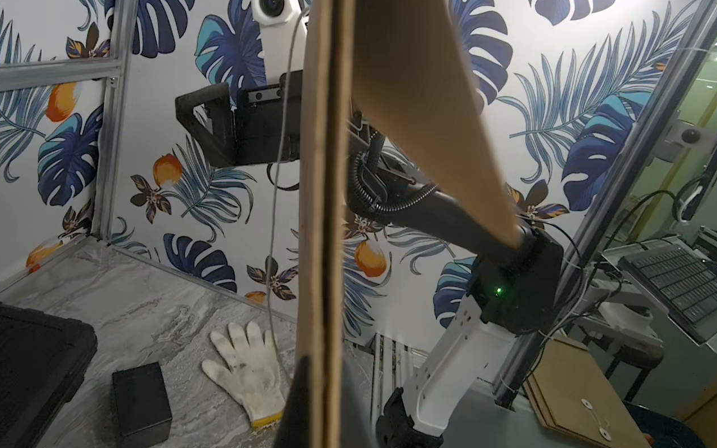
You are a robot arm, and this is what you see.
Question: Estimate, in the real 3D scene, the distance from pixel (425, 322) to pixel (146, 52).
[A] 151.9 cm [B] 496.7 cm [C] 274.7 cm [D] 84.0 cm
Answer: [D] 84.0 cm

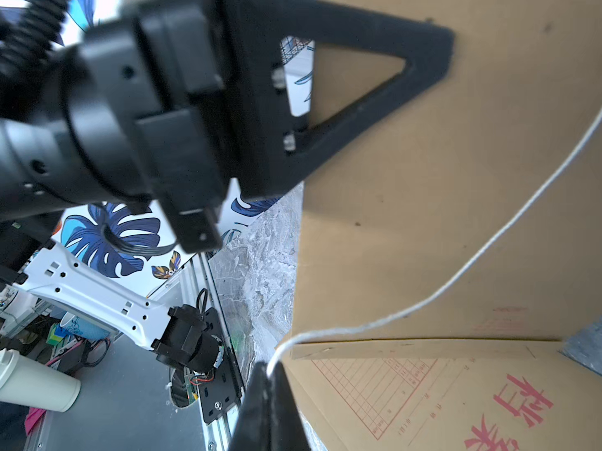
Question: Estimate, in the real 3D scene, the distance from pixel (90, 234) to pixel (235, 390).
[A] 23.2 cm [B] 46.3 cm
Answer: [B] 46.3 cm

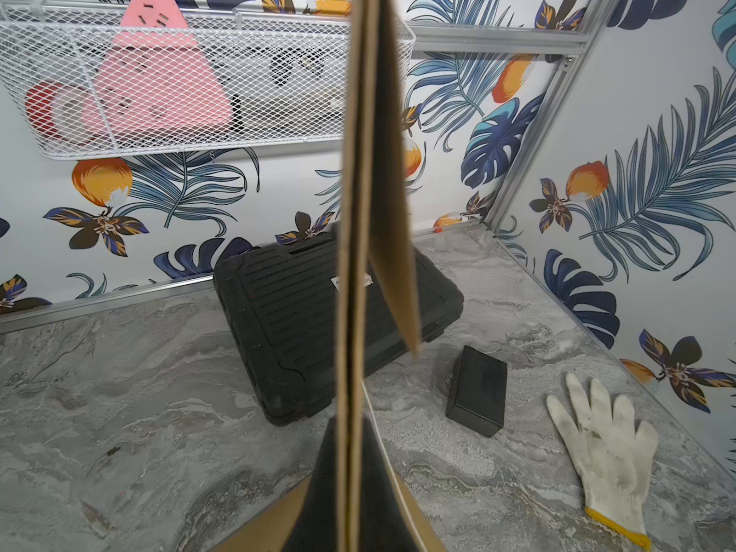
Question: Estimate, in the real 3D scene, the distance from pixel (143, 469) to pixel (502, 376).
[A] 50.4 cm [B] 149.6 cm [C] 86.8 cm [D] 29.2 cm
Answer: [A] 50.4 cm

